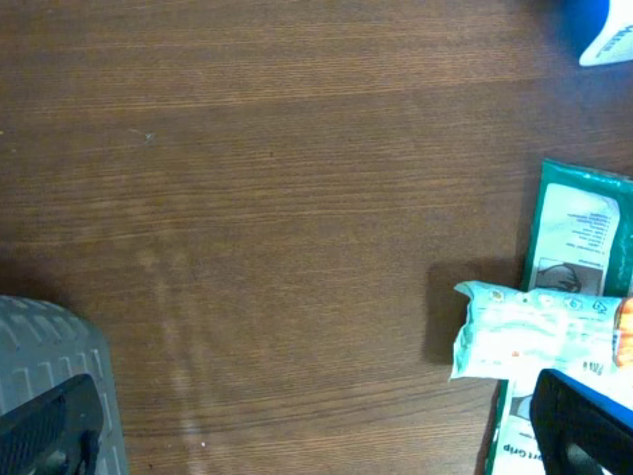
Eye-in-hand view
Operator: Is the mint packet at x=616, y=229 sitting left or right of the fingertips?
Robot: Right.
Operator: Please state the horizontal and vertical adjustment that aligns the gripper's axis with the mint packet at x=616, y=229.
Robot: Right 243 mm and down 74 mm.
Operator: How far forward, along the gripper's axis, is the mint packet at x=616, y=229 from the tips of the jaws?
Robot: 253 mm.
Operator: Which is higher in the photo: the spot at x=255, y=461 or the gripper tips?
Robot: The gripper tips.
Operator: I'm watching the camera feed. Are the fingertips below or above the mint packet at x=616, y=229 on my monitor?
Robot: Below.
